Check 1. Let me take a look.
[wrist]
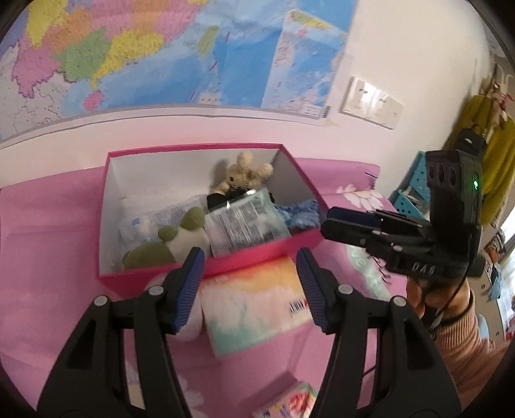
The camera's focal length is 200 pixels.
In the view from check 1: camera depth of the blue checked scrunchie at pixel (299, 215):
23.4 cm
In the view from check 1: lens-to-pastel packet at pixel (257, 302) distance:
18.4 cm
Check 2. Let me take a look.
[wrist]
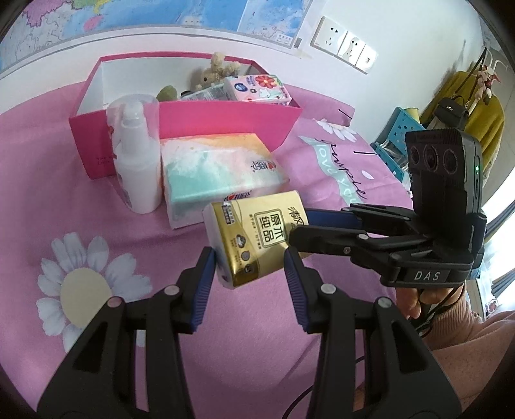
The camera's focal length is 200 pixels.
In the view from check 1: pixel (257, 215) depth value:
23.8 cm
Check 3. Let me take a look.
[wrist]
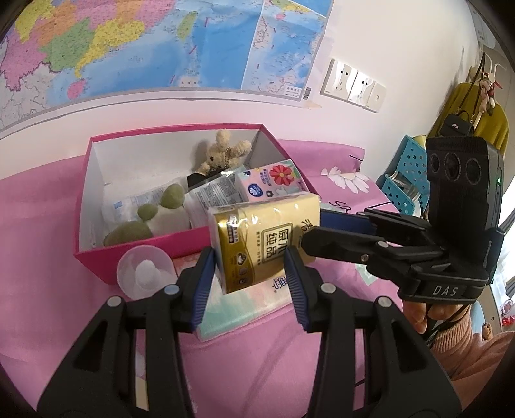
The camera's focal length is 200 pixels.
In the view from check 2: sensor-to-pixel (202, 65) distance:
28.1 cm
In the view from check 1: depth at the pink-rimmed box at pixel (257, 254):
19.8 cm
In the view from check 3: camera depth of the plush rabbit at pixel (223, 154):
27.4 cm
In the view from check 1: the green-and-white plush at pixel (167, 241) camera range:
20.9 cm
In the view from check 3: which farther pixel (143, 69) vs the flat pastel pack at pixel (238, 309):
pixel (143, 69)
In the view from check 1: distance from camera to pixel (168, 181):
30.1 cm
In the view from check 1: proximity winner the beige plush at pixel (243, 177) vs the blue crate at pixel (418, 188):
the beige plush
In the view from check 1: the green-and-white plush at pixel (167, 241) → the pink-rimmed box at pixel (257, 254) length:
10.3 cm
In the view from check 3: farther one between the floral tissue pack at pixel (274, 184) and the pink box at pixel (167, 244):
the floral tissue pack
